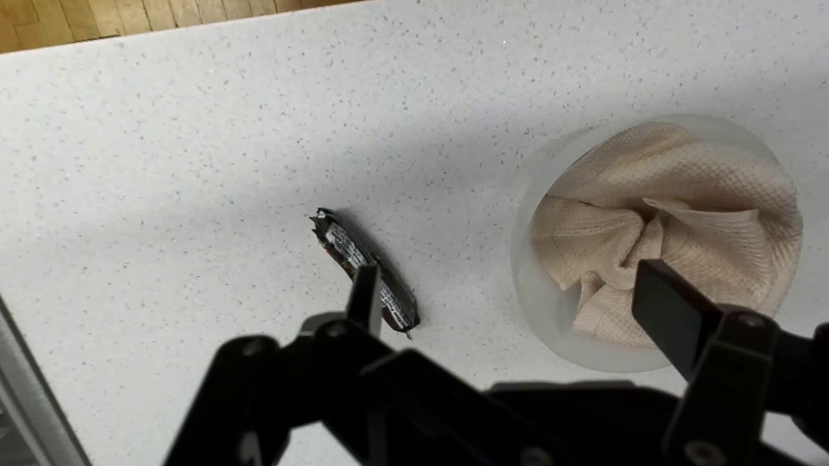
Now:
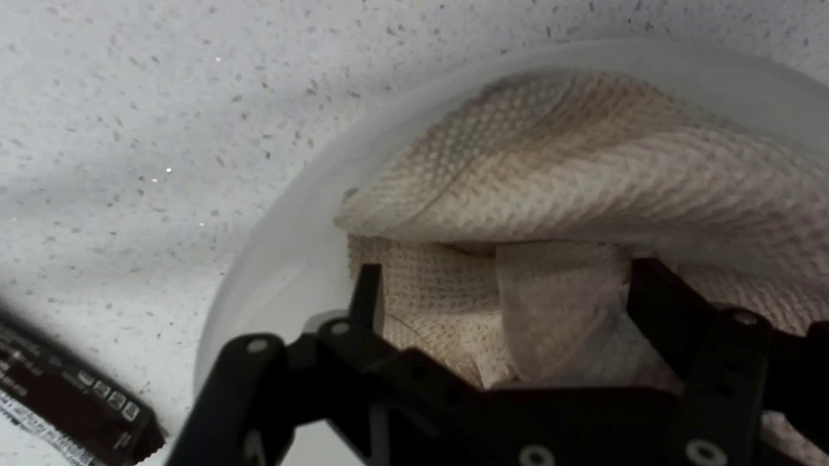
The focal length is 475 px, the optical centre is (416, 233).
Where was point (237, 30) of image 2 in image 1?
[497, 122]
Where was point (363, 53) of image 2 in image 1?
[548, 131]
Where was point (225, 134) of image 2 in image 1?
[482, 167]
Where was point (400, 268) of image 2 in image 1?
[563, 227]
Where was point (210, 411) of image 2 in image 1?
on the gripper
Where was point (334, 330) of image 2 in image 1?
on the gripper
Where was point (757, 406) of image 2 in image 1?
on the gripper
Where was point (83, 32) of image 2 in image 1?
[436, 124]
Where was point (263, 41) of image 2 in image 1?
[507, 126]
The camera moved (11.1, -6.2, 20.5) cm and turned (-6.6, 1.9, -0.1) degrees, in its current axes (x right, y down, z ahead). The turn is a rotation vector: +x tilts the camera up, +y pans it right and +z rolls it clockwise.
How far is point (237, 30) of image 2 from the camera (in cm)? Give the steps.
Match in image 1: (497, 122)
Lens distortion: small
With the camera's turn undone = (497, 122) rotated by (6.6, -1.9, 0.1) degrees = (484, 63)
Disparity in x = 484 - 237 = 247 px
Pixels from centre = 484 - 416 = 68 px
Depth = (focal length * move right - pixels from centre * move ahead) / disparity = (475 * 11.1 - 68 * 20.5) / 247 = (5272.5 - 1394) / 247 = 3878.5 / 247 = 15.7 cm
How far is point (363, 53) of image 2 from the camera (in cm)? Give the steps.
Match in image 1: (548, 131)
Lens distortion: small
With the camera's turn undone = (548, 131) rotated by (6.6, -1.9, 0.1) degrees = (535, 73)
Disparity in x = 535 - 363 = 172 px
Pixels from centre = 535 - 416 = 119 px
Depth = (focal length * move right - pixels from centre * move ahead) / disparity = (475 * 11.1 - 119 * 20.5) / 172 = (5272.5 - 2439.5) / 172 = 2833 / 172 = 16.5 cm
